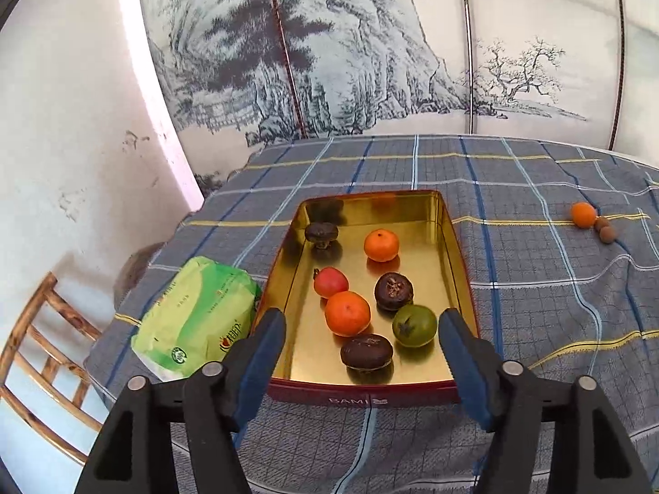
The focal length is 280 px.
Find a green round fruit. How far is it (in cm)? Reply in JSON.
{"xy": [415, 324], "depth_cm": 21.6}
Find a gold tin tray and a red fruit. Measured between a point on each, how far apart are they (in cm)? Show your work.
Gold tin tray: at (309, 373), depth ≈ 22.3 cm
Red fruit: at (329, 281), depth ≈ 26.9 cm
Difference across the image ≈ 7.9 cm
Depth difference = 26.9 − 22.3 = 4.6 cm
Distance = √(difference across the image² + depth difference²) = √(7.9² + 4.6²) = 9.1 cm
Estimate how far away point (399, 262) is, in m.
0.315
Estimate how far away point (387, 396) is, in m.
0.169
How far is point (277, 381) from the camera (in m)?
0.173
